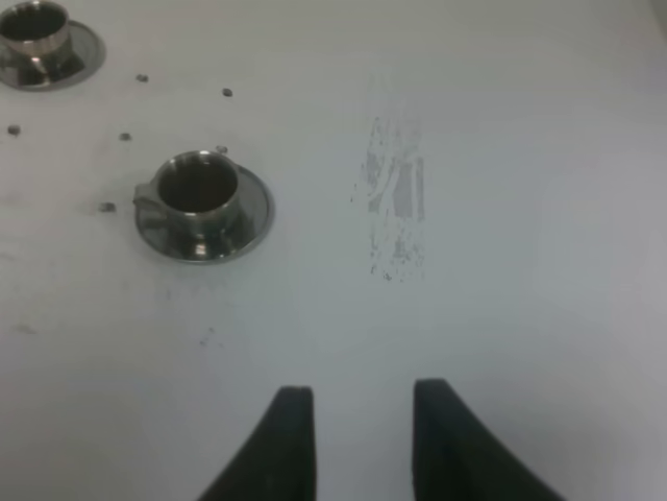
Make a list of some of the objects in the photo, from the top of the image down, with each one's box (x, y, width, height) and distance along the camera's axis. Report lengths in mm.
metal cup: [0, 0, 80, 79]; 530 mm
metal saucer: [0, 21, 105, 70]; 552 mm
metal cup: [133, 150, 107, 90]; 435 mm
metal saucer: [135, 166, 139, 98]; 449 mm

